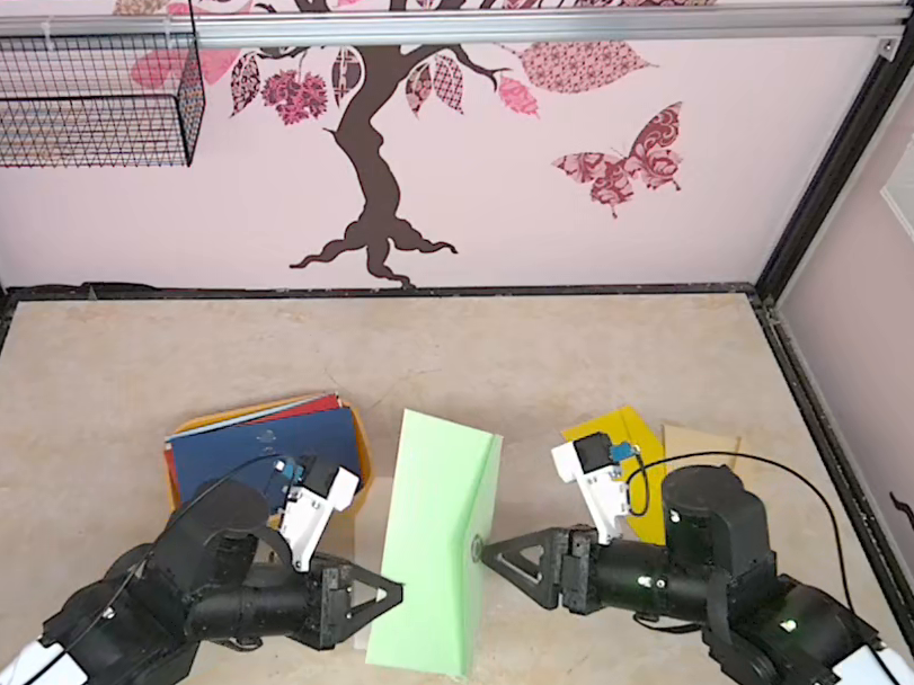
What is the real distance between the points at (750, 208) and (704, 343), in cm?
20.1
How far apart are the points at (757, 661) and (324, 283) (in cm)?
83.7
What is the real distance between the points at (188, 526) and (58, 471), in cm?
57.3
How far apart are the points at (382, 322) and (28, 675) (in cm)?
80.0
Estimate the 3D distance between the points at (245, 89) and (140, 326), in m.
0.377
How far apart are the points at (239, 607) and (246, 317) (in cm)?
66.7
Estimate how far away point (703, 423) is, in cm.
108.5
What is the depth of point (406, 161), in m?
1.128
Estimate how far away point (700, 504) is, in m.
0.588
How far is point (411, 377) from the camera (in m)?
1.137
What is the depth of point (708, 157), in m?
1.111
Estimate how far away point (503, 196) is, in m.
1.176
